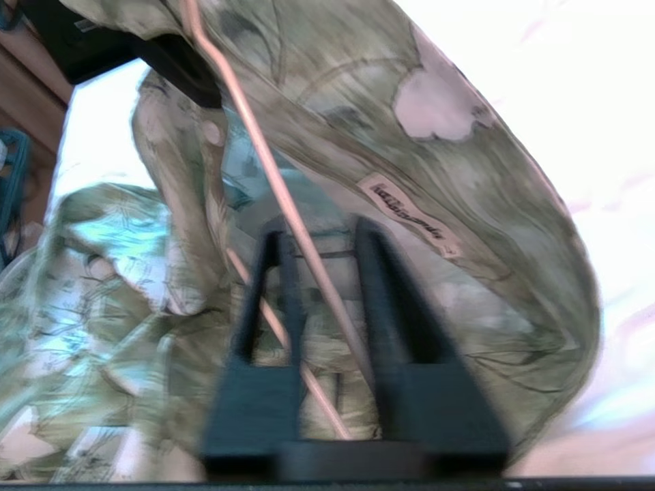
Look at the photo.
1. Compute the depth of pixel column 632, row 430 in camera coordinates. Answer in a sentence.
Looking through the camera, pixel column 632, row 430 is about 20.7 centimeters away.
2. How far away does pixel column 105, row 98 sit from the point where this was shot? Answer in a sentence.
Along the camera's viewing axis, pixel column 105, row 98 is 59.7 centimeters out.
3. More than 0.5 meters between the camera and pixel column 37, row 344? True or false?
False.
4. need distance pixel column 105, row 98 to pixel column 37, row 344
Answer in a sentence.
Going straight from pixel column 105, row 98 to pixel column 37, row 344 covers 40.4 centimeters.
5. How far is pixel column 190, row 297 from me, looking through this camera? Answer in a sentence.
The camera sees pixel column 190, row 297 at a depth of 28.2 centimeters.
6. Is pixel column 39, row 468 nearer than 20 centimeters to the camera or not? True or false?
False.
